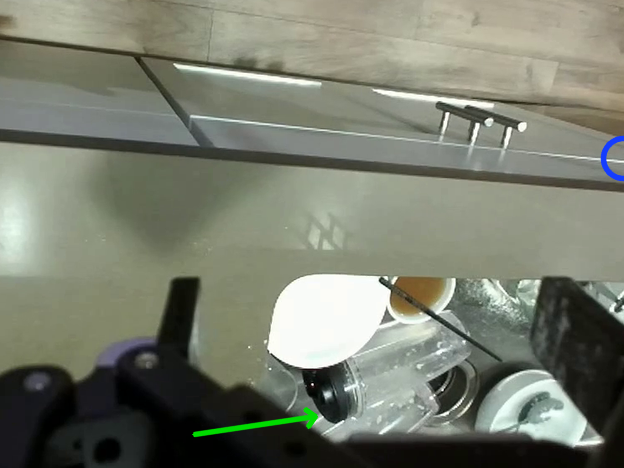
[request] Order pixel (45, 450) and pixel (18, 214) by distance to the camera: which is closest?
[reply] Pixel (45, 450)
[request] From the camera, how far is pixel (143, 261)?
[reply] 18.5 inches
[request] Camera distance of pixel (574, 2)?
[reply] 53.1 inches
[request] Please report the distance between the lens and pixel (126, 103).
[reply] 22.8 inches
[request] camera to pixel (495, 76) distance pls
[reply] 53.3 inches
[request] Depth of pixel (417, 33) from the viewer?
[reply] 49.3 inches
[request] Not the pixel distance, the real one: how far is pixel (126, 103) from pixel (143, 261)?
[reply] 7.4 inches
